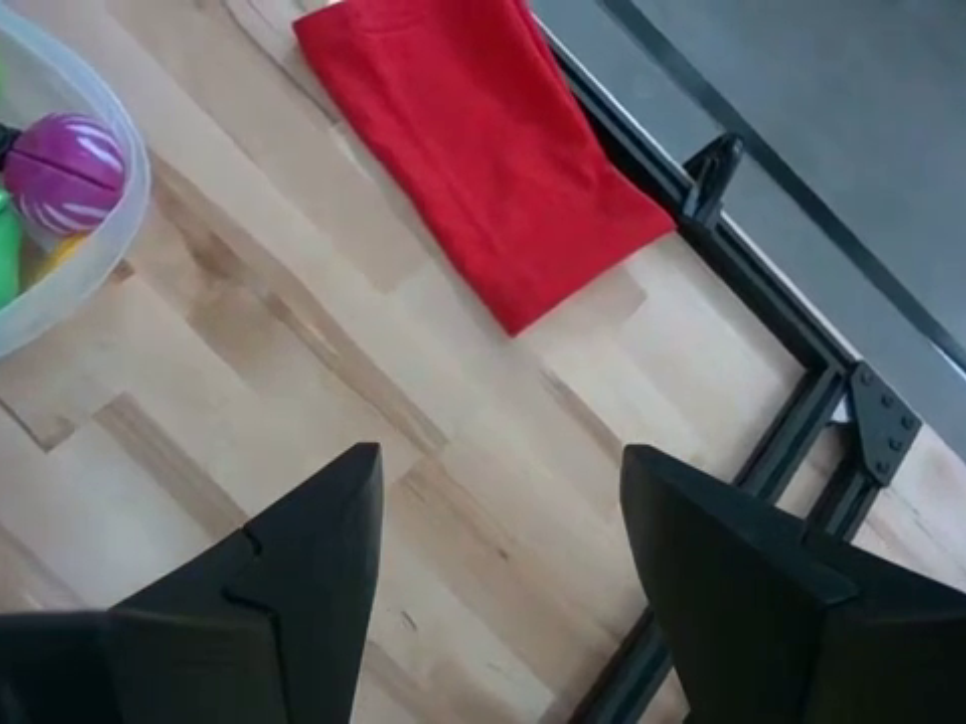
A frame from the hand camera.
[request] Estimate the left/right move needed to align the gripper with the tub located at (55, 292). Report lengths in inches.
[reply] left 7.3
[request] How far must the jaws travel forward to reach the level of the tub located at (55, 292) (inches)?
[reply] 7.0
